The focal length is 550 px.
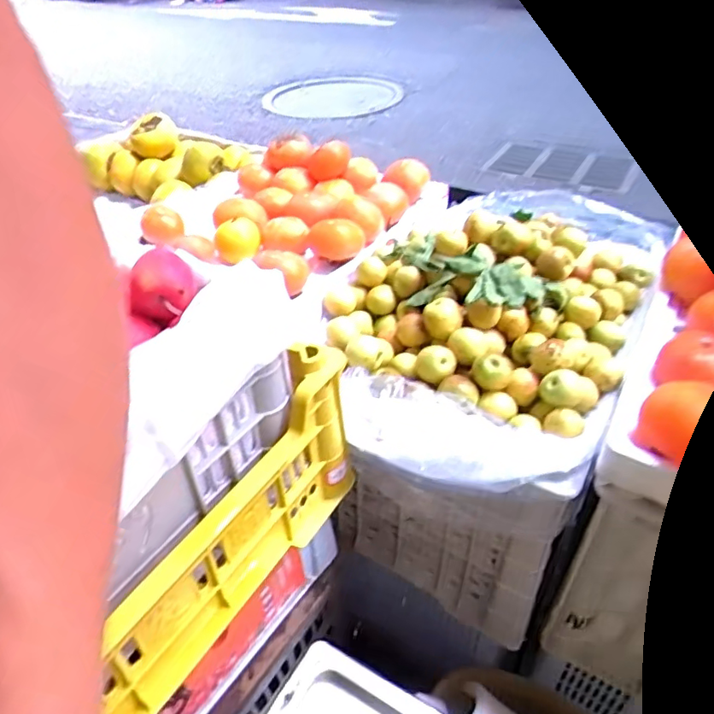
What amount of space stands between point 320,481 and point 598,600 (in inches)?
10.32

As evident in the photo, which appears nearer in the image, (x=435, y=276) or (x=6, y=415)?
(x=6, y=415)

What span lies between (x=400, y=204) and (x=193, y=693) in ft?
1.811

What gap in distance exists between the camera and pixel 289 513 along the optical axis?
415mm

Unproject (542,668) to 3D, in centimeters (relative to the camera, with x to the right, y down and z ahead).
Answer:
(21.0, 35.1, 62.5)

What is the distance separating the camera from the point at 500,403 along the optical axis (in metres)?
0.457

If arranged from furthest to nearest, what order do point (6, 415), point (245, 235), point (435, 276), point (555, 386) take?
point (245, 235)
point (435, 276)
point (555, 386)
point (6, 415)

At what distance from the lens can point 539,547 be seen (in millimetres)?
447

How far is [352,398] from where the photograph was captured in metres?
0.464

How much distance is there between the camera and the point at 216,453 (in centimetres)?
35.0

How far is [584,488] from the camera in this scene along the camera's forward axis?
1.351ft

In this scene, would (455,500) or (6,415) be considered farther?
(455,500)

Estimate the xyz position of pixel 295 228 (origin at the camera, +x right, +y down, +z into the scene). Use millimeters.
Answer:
(-69, -145, 624)

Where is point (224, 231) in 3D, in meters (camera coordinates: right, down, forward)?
(-0.147, -0.138, 0.613)

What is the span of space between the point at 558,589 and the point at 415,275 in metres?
0.318

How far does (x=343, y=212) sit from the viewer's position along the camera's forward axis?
0.621m

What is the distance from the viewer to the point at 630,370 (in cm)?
46.9

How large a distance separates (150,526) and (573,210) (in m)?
0.635

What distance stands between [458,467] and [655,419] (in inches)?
5.74

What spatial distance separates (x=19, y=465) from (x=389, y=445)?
0.299m

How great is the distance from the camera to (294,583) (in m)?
0.487

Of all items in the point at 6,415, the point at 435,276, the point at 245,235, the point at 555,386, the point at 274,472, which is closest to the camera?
the point at 6,415

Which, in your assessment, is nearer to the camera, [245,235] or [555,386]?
[555,386]
